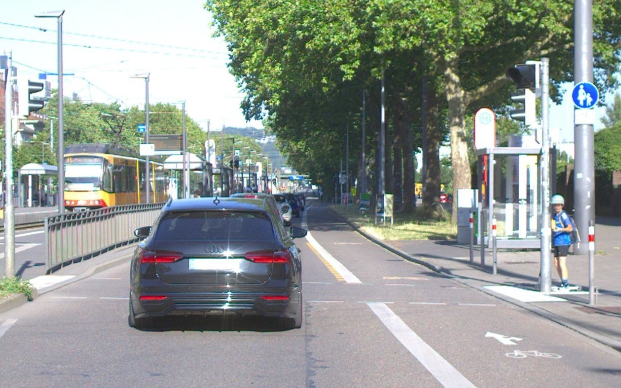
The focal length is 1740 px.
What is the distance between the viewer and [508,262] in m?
36.8

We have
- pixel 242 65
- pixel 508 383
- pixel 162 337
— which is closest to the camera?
pixel 508 383

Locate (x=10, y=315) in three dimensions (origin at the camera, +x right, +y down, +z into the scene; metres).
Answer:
(-3.48, 1.40, 20.05)

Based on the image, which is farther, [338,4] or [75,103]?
[338,4]

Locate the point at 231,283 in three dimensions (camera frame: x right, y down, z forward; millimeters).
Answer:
(-800, 910, 17636)

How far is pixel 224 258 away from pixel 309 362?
83.8 inches

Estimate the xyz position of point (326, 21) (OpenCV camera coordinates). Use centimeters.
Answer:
(50, -525, 5306)

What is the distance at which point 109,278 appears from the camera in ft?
93.9

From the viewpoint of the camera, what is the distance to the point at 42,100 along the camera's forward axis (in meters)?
26.0

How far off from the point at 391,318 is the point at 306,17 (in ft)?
115

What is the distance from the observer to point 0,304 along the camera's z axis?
2024 cm

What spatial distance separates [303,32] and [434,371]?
40.3 metres

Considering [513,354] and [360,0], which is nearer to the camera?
[513,354]

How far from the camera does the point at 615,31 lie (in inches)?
2212

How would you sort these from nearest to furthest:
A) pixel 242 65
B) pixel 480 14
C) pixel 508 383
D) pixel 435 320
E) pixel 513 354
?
pixel 508 383 < pixel 513 354 < pixel 435 320 < pixel 480 14 < pixel 242 65

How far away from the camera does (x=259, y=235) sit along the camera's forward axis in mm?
17718

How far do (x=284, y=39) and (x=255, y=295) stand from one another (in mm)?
39874

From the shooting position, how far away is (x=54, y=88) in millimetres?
25976

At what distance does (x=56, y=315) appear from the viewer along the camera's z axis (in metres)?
20.6

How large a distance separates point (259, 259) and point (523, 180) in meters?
26.6

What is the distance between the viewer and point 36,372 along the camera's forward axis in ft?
48.0

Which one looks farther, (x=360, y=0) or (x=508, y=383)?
(x=360, y=0)

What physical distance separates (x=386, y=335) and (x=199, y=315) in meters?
2.23
